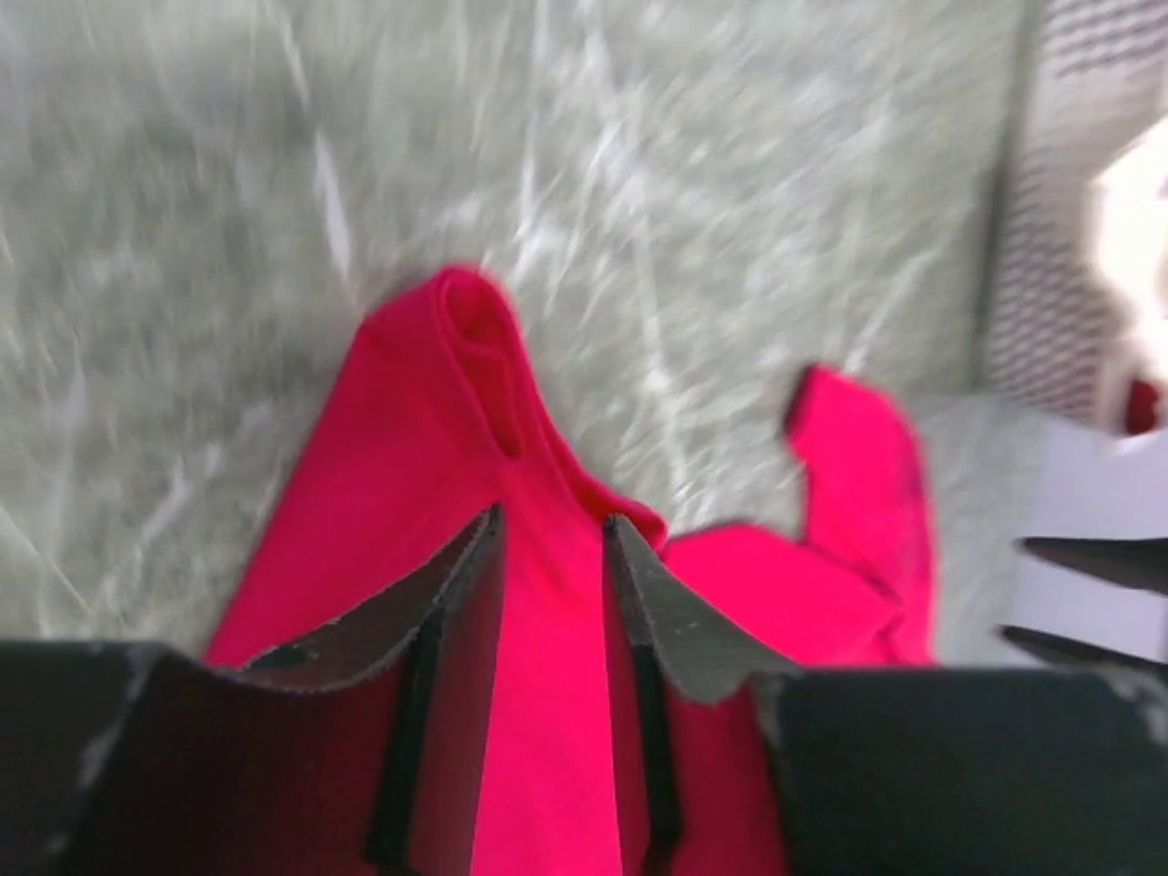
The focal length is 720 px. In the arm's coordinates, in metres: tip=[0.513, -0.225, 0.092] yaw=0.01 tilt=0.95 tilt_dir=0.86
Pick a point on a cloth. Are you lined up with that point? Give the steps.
Cloth: at (435, 429)
Spot straight below the gripper: (393, 464)
Gap right in the picture: about 0.013 m
Gap up in the picture: about 0.008 m
Picture right, in the arm's axes = (cos(yaw), sin(yaw)) = (cos(0.01), sin(0.01)) = (1.000, 0.010)
Picture up, in the arm's axes = (-sin(yaw), cos(yaw)) = (-0.010, 1.000)
Move = gap right * picture right + gap up * picture up = 0.013 * (1.000, 0.010) + 0.008 * (-0.010, 1.000) = (0.013, 0.008) m
New position = tip + move = (0.513, -0.225) + (0.013, 0.008) = (0.526, -0.217) m
Distance to move = sqrt(0.013^2 + 0.008^2) = 0.015 m
Lined up (within 0.02 m)? 0.015 < 0.02, so yes
